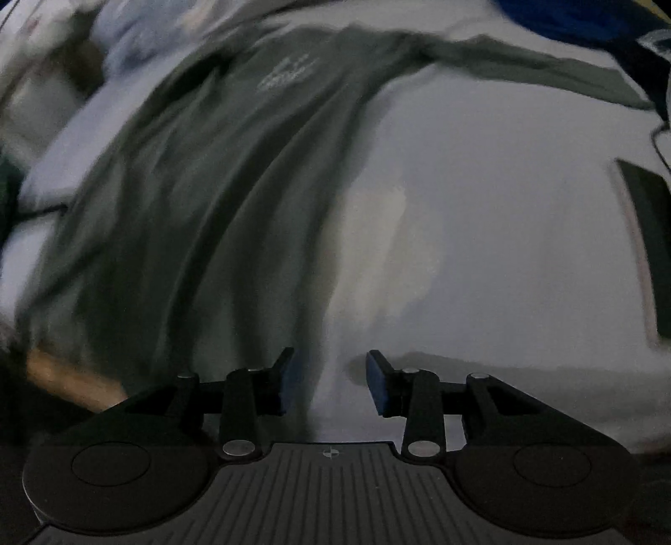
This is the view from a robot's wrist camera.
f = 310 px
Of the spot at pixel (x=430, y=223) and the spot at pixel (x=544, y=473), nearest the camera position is the spot at pixel (x=544, y=473).
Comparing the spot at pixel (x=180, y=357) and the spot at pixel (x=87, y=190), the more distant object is the spot at pixel (x=87, y=190).
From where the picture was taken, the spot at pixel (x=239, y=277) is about 206 mm away.
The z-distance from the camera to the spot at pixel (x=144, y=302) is 223 mm.
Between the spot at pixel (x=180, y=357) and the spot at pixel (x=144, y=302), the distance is 66 mm.
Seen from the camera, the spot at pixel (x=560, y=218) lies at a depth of 169 mm.
